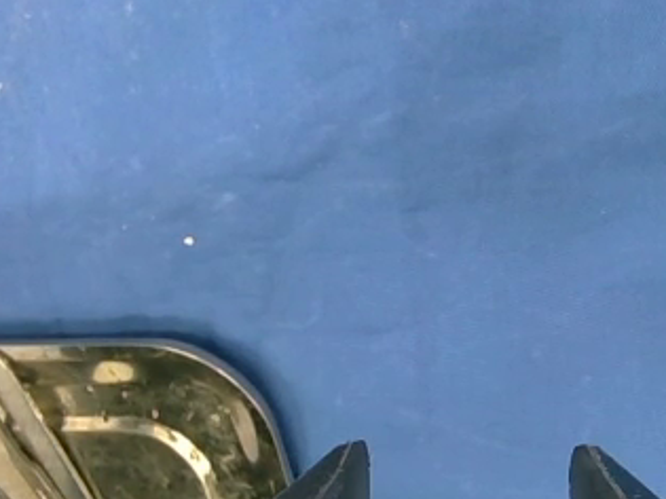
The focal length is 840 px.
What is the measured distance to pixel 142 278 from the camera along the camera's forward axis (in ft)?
0.882

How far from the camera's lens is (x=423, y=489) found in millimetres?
256

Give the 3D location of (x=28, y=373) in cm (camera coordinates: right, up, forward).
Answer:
(-10.2, -4.3, 29.9)

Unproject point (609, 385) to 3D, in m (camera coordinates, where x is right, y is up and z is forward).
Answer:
(0.077, -0.038, 0.222)

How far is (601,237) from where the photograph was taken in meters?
0.211

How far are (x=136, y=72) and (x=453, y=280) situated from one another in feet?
0.340

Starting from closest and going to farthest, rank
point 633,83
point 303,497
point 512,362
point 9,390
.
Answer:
point 303,497, point 633,83, point 512,362, point 9,390

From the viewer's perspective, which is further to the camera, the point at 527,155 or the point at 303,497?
the point at 527,155

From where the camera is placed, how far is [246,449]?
276 mm

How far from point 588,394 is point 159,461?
0.152 m

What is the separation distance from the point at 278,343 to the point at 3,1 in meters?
0.120

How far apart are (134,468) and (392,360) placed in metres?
0.111

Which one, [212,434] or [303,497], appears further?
[212,434]

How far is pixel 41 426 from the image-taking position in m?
0.308

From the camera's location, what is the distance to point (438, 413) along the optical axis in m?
0.246

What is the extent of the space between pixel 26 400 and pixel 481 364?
0.165 meters

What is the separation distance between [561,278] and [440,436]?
2.53 inches

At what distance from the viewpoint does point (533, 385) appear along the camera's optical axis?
23.1 cm

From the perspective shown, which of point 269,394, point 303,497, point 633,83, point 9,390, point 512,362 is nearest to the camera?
point 303,497

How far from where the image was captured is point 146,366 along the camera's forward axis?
27.9 cm

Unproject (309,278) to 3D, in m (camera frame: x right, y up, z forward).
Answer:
(-0.006, -0.009, 0.248)

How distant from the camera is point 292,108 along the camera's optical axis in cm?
23.3

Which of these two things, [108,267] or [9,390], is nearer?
[108,267]
